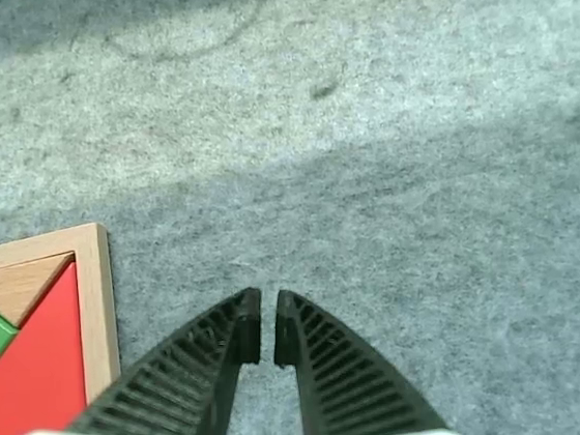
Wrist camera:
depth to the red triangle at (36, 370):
171 mm
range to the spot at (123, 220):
193 mm
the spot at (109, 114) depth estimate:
209 mm
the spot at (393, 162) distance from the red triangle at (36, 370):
155 mm
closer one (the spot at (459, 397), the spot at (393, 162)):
the spot at (459, 397)
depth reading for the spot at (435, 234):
178 mm
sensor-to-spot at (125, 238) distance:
191 mm
